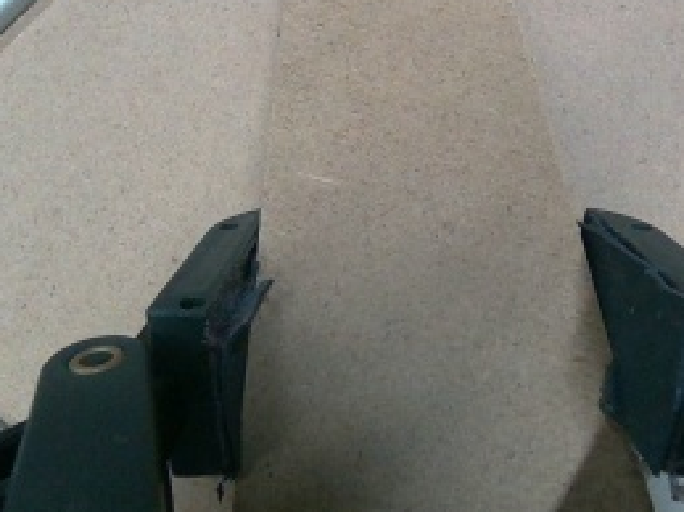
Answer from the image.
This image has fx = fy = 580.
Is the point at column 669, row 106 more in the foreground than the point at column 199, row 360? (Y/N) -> N.
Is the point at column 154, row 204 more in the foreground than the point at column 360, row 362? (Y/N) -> N.
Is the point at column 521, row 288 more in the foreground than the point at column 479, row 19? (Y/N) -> Y.
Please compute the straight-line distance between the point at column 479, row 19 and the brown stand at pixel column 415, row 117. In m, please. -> 0.031 meters.
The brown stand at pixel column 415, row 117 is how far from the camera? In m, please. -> 0.100 meters.
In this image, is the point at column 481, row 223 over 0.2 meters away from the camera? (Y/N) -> N.
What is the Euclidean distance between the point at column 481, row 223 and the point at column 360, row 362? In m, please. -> 0.030 meters.
